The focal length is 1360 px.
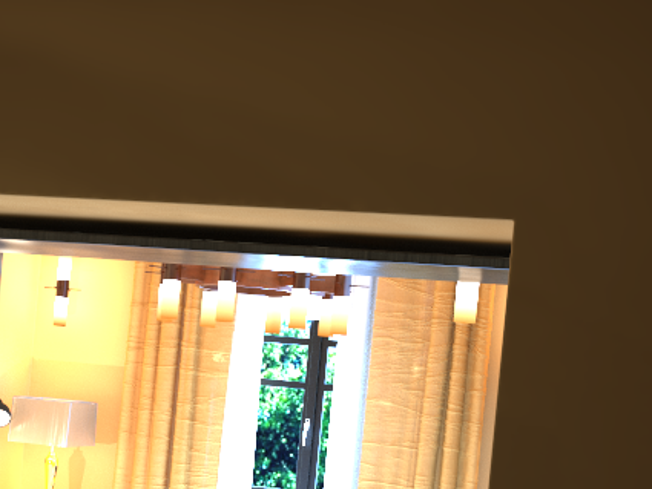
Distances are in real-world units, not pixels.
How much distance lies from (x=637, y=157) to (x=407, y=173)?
648mm

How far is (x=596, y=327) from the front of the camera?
3.97 meters

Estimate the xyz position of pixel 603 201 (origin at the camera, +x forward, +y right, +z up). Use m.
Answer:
(4.01, 0.78, 0.11)

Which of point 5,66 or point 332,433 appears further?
point 332,433

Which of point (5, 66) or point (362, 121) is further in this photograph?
point (5, 66)

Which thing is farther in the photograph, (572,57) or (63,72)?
(63,72)

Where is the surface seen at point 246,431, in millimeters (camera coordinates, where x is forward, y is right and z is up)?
(8985, -526, -1241)

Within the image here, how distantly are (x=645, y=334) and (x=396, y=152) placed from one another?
894 millimetres

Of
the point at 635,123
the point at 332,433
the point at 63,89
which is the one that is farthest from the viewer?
the point at 332,433

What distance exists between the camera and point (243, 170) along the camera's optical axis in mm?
4248

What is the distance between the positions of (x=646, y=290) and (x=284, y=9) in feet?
4.51

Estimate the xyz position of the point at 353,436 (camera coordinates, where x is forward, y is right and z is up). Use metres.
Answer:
(8.76, 0.18, -1.24)

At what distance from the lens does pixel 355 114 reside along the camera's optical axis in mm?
4196

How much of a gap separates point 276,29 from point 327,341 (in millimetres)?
5180

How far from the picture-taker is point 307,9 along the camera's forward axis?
4.27m

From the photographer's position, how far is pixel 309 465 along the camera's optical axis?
9190 mm

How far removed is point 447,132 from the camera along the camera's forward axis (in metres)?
4.13

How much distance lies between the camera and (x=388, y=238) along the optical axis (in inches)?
188

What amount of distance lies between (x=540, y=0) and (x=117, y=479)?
18.9 feet

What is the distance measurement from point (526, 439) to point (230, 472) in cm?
517

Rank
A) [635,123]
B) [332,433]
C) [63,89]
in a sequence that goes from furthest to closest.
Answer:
[332,433] → [63,89] → [635,123]

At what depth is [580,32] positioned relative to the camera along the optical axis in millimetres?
4083

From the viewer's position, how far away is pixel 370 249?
16.9 ft
